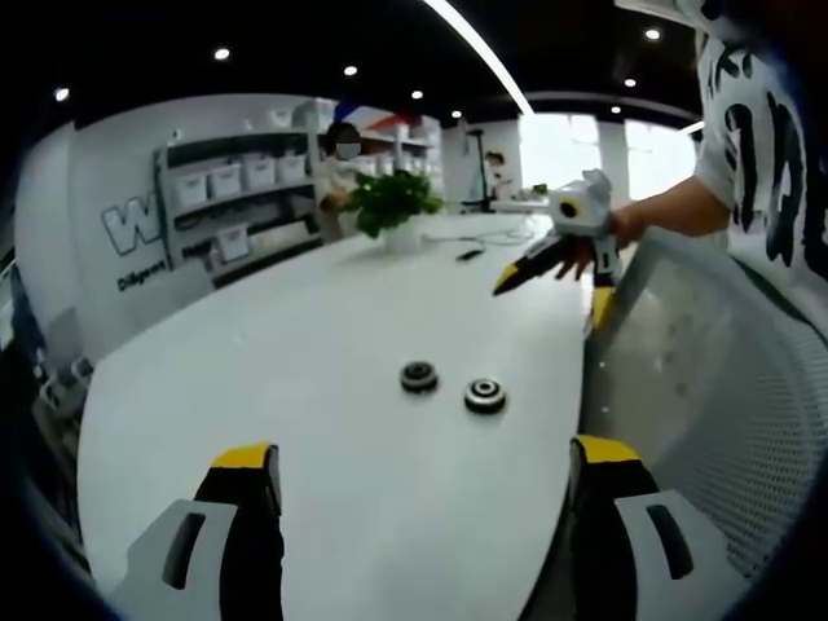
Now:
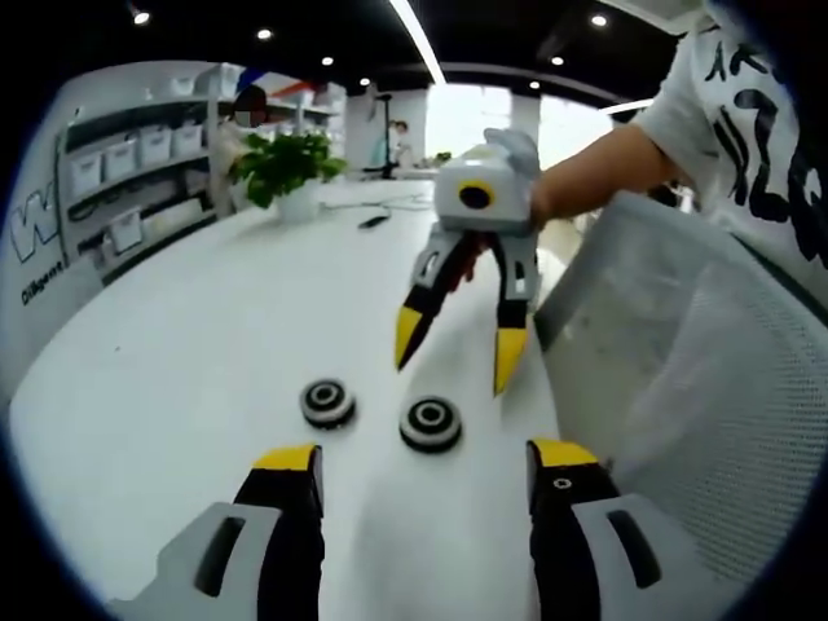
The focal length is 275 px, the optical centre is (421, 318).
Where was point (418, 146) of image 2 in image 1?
[516, 178]
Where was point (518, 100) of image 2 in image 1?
[603, 126]
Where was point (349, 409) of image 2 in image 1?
[434, 380]
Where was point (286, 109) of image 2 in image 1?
[384, 142]
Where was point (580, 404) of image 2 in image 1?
[607, 402]
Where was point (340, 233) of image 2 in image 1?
[441, 263]
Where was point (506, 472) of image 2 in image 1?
[532, 435]
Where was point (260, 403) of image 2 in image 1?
[370, 375]
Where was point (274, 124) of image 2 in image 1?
[374, 156]
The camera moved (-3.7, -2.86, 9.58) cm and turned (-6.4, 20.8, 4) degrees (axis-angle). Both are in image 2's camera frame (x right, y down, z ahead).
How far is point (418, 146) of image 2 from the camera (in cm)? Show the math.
Same point in image 1: (516, 178)
Lens distortion: too large to triangulate
Depth by eye ≈ 434.0 cm
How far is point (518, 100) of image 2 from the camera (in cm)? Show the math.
Same point in image 1: (603, 126)
Lens distortion: too large to triangulate
Depth by eye ≈ 366.8 cm
